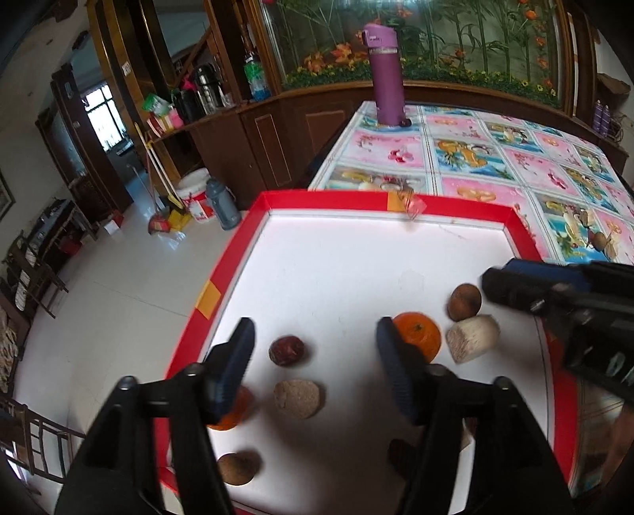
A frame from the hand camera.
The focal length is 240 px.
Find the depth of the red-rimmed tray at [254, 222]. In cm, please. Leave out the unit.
22.2
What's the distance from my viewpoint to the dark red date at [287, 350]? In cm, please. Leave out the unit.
13.6
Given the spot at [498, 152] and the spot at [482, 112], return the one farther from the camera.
spot at [482, 112]
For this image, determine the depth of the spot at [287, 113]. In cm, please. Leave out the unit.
120.6
